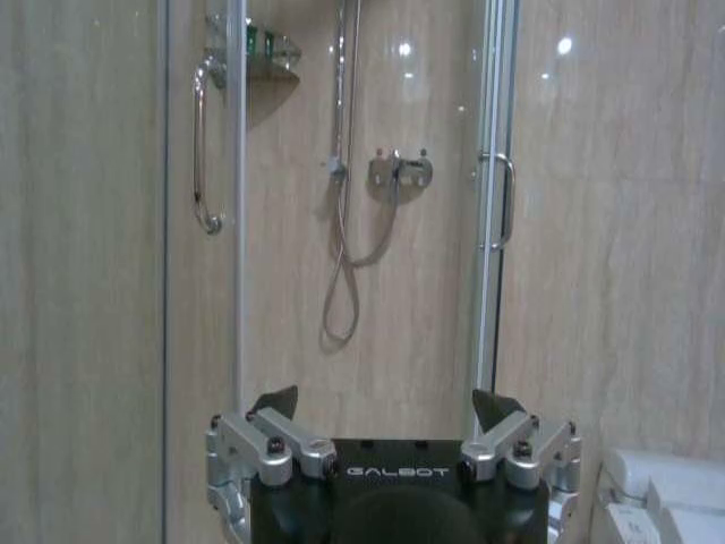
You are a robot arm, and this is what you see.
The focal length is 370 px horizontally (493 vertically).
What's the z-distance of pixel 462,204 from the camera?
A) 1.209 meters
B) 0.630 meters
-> A) 1.209 meters
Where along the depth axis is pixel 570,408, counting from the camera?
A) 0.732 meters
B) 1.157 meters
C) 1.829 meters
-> B) 1.157 meters
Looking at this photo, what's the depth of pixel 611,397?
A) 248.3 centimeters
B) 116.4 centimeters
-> B) 116.4 centimeters
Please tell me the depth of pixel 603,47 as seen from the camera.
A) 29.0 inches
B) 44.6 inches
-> B) 44.6 inches
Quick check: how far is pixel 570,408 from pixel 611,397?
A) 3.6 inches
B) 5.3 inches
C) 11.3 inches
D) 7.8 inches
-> B) 5.3 inches
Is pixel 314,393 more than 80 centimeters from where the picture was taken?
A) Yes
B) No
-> A) Yes
